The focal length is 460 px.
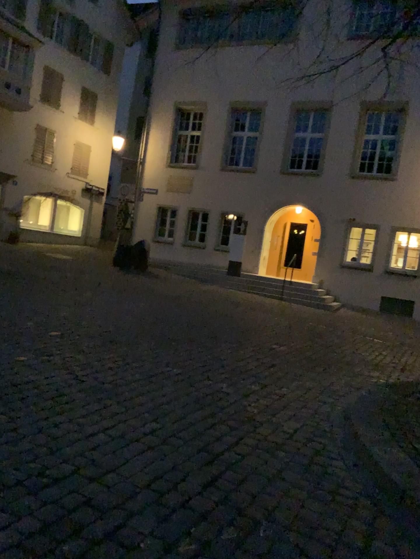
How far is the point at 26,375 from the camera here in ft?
12.6

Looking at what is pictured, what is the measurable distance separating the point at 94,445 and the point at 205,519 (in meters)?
0.89

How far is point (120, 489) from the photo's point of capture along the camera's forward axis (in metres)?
2.40

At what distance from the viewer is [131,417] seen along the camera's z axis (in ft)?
11.0

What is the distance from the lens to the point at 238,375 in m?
4.98

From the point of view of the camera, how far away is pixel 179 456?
288 centimetres

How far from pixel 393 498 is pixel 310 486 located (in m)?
0.47

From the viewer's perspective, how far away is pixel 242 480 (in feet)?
8.87

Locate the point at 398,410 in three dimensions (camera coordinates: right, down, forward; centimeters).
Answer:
(165, 120, 406)

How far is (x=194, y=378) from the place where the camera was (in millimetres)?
4633

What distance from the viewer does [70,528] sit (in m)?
2.03

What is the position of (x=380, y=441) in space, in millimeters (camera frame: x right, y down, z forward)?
(1270, 1245, 3443)

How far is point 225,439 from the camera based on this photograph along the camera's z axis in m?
3.27

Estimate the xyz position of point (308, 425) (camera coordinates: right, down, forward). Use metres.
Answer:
(0.80, 1.23, 3.75)
